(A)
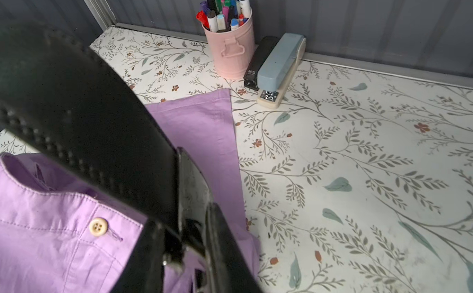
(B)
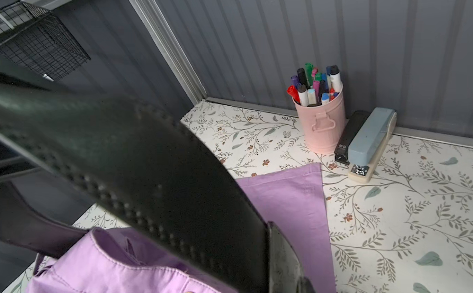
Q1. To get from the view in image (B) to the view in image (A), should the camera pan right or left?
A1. right

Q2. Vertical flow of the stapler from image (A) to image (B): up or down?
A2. down

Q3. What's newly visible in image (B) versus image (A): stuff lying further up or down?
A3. up

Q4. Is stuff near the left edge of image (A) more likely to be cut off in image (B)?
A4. no

